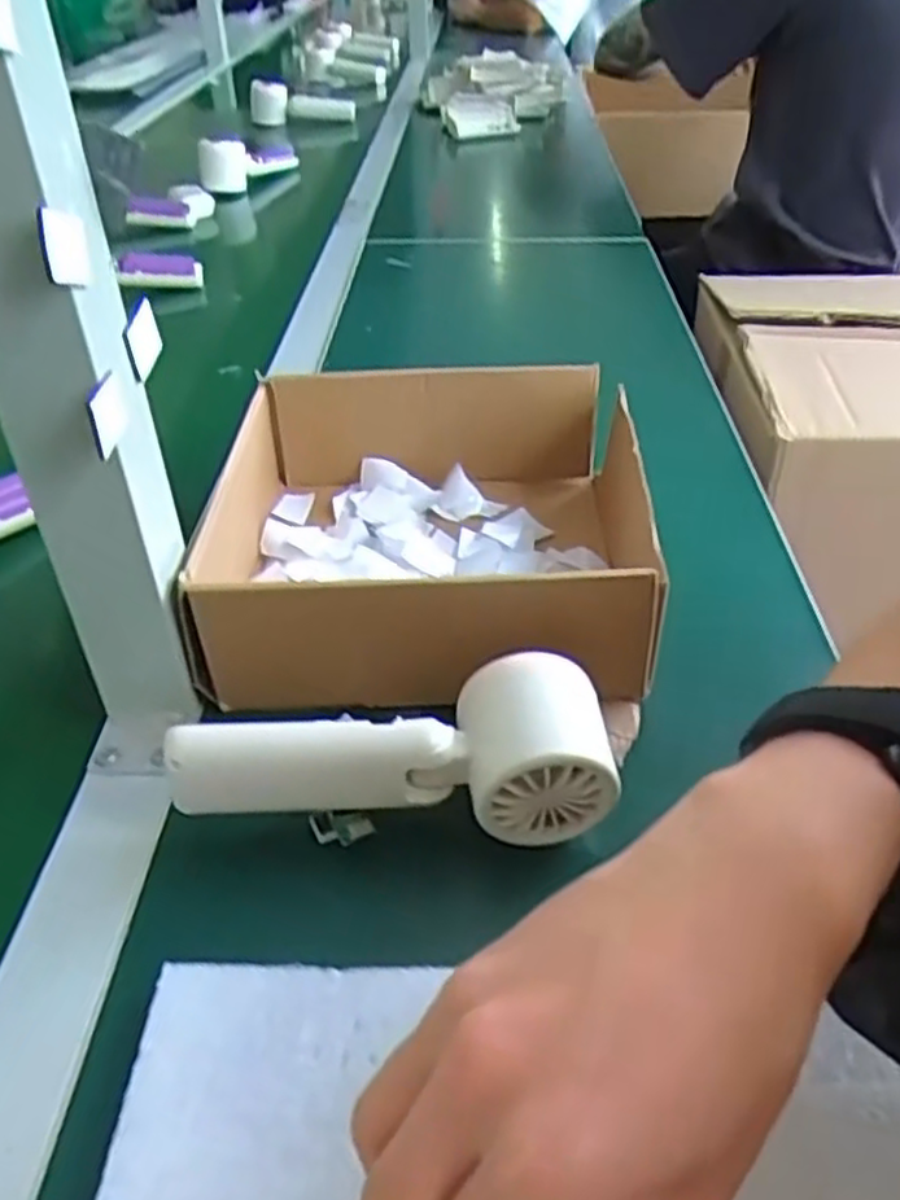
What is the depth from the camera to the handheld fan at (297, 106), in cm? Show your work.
Opposite edges: (249, 102), (355, 103)
Actual size across the line of sight ≈ 17.7 cm
Size in the image = √((355 - 249)² + (103 - 102)²) = 106 px
Focal length ≈ 910 px
Distance from the camera = focal length × actual size / size in the image = 910 × 17.7 / 106 = 152.0 cm
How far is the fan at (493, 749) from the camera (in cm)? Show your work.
Opposite edges: (173, 805), (603, 715)
Actual size across the line of sight ≈ 16.7 cm
Size in the image = √((603 - 173)² + (805 - 715)²) = 439 px
Distance from the camera = focal length × actual size / size in the image = 910 × 16.7 / 439 = 34.6 cm
